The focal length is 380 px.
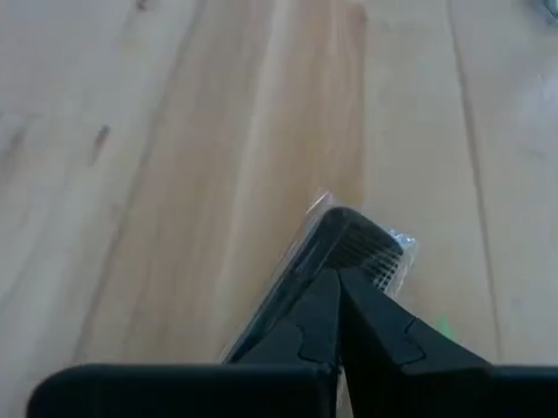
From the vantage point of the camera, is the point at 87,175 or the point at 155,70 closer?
the point at 87,175

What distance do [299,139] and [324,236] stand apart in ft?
0.133

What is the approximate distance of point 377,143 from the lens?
14.4cm

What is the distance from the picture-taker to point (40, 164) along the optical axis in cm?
13.1

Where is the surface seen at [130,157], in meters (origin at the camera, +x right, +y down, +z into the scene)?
(-0.051, -0.018, 0.134)

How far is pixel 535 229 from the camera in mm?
130

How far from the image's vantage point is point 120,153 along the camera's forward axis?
135 millimetres

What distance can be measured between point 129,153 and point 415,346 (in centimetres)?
11.3

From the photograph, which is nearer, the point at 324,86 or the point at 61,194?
the point at 61,194

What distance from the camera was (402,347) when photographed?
6.0 cm

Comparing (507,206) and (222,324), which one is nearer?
(222,324)

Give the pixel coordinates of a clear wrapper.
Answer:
[363, 251]

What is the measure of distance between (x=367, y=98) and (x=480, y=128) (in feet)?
0.161

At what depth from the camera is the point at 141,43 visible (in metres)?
0.161

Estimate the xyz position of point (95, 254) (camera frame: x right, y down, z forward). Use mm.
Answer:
(-55, 14, 117)

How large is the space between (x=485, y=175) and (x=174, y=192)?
116mm

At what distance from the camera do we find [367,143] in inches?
5.67

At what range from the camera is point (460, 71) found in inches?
6.58
